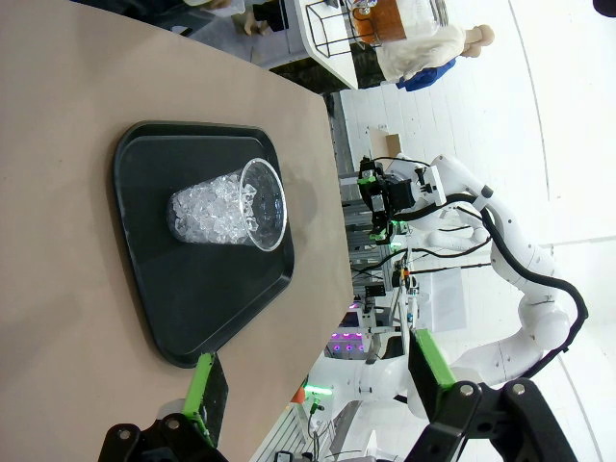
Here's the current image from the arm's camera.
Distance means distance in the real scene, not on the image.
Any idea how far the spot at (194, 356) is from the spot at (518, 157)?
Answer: 394.1 centimeters or so.
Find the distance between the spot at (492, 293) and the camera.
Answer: 378.2 centimeters from the camera.
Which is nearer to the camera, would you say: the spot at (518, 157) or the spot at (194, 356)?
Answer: The spot at (194, 356) is nearer the lens.
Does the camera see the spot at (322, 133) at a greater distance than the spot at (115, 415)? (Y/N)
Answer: Y
